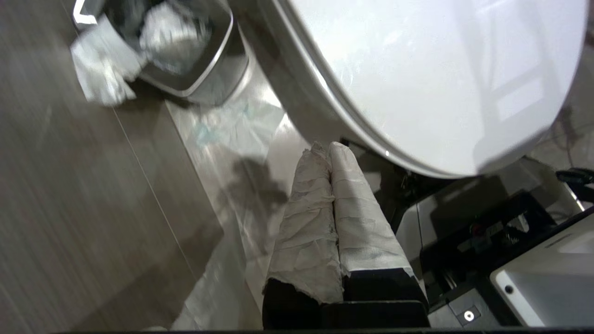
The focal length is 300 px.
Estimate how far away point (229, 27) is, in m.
0.511
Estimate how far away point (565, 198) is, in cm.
62.5
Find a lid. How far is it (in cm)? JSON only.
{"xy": [441, 79], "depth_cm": 38.9}
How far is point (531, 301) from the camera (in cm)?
39.3
